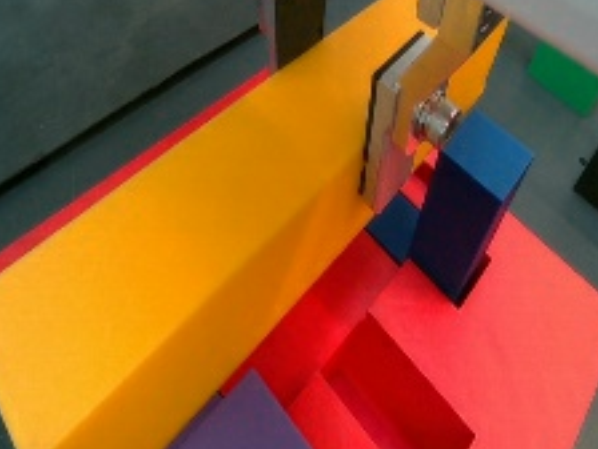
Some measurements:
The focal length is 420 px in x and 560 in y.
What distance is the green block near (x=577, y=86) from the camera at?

36.8 centimeters

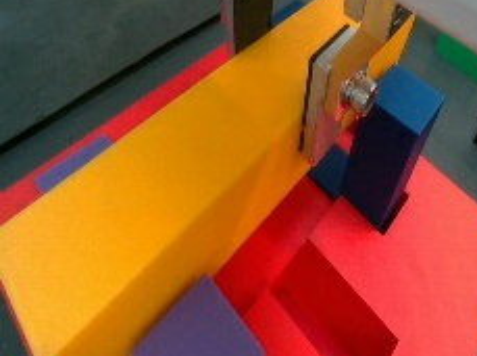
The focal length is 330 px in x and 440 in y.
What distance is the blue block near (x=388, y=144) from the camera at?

16.4 centimeters

